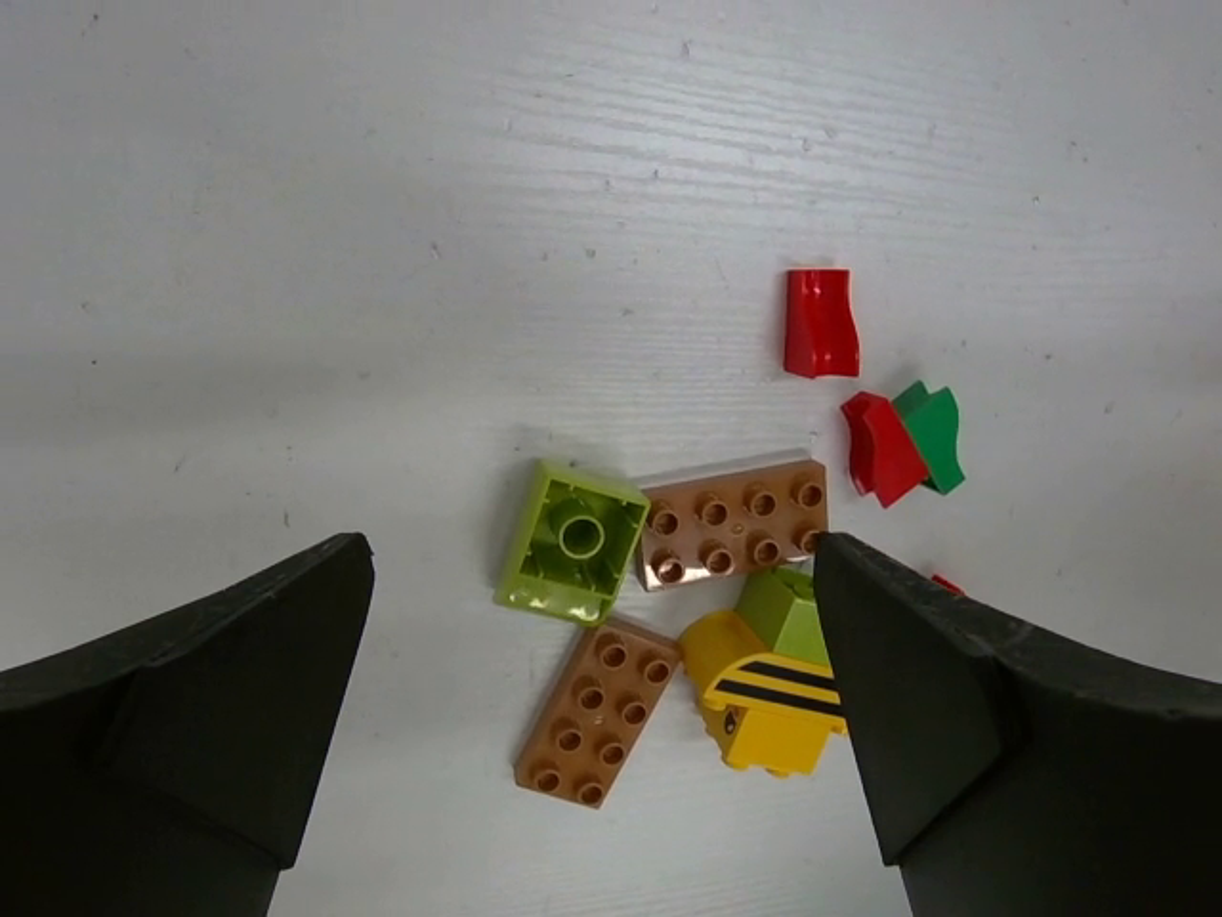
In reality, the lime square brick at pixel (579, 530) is three centimetres wide.
